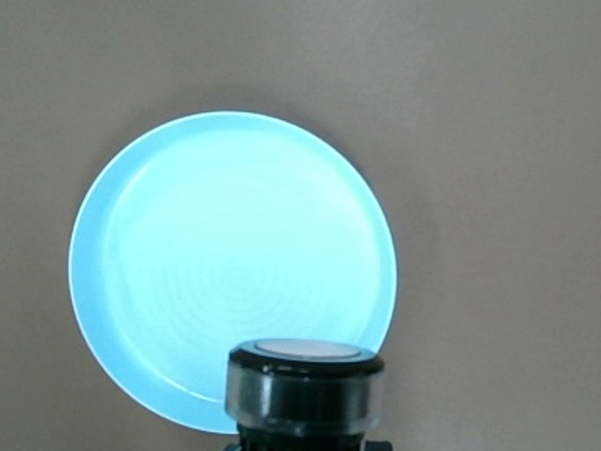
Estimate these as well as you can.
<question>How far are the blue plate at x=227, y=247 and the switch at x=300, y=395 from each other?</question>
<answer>242 mm</answer>
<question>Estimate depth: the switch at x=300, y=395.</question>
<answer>122 mm</answer>
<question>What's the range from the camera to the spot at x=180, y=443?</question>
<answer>376 mm</answer>
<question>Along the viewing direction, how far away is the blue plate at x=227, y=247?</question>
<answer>359 mm</answer>
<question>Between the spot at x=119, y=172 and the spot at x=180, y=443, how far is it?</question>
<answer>171 mm</answer>
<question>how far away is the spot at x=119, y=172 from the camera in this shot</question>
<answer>347 mm</answer>
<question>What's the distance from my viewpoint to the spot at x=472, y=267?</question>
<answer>355 mm</answer>
